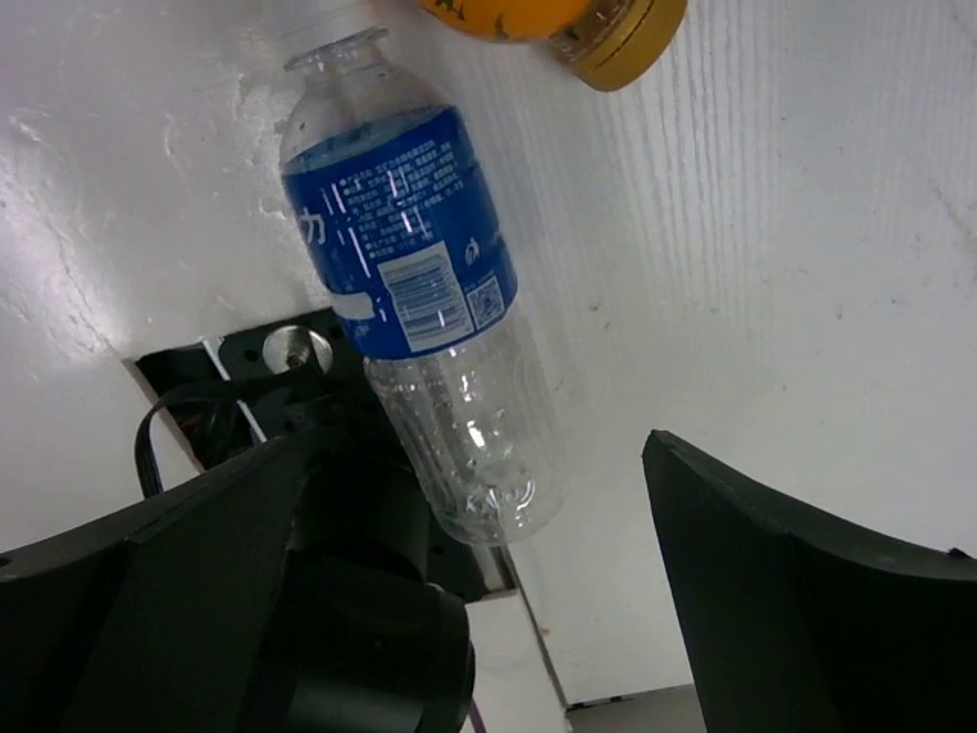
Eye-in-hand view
Is the blue-labelled bottle seen at <382, 171> within a radius of 2 inches around the gripper fingertips?
Answer: No
